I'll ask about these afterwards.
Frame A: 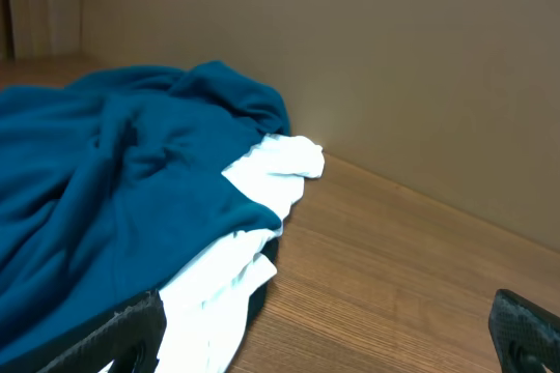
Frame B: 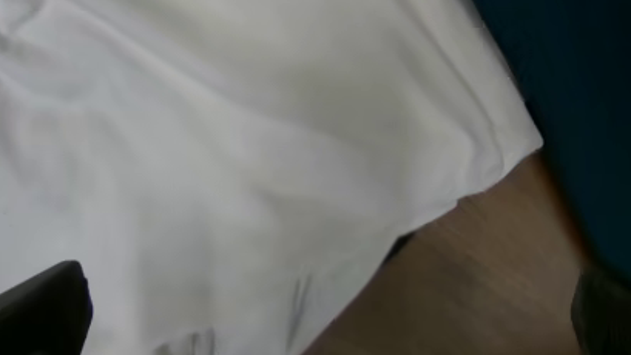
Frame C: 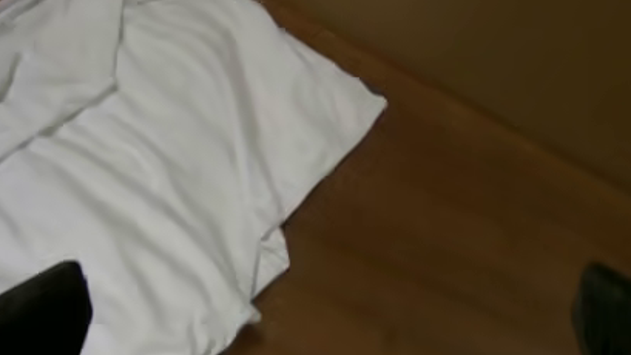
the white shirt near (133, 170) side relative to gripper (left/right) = Left.
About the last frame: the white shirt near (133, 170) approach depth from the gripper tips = 24.3 cm.
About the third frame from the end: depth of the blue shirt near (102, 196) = 28.0 cm.
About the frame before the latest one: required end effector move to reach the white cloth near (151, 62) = 6.6 cm left, then 0.7 cm up, then 9.9 cm forward.
